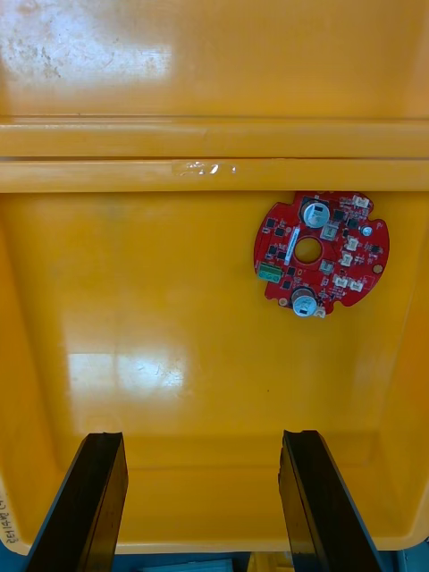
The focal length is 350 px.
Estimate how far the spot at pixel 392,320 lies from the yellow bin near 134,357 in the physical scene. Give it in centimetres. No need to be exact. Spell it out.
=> Twenty-one centimetres.
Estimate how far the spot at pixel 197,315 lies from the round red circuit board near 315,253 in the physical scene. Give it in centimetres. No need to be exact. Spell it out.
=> Ten centimetres.
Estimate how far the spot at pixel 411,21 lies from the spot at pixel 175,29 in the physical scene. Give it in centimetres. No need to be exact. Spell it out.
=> Fourteen centimetres.
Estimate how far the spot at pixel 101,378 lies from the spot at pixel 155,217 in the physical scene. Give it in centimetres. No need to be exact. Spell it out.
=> Fifteen centimetres.
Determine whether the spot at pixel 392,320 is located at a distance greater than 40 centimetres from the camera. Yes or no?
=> No.
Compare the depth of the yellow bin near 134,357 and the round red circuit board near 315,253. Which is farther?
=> The yellow bin.
